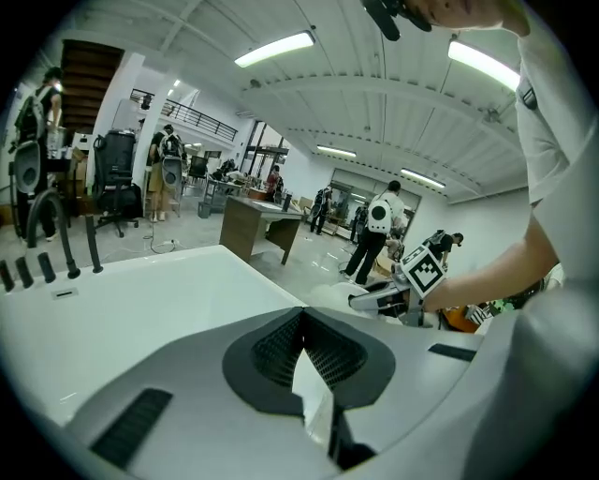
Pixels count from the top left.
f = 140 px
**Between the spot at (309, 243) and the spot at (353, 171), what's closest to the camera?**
the spot at (309, 243)

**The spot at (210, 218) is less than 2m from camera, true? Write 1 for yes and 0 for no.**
0

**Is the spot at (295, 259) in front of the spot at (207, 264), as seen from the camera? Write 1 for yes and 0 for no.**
0

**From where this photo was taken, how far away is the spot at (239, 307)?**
0.58m

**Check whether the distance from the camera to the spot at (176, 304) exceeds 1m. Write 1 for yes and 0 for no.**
0

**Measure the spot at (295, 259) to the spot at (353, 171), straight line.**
4.02m

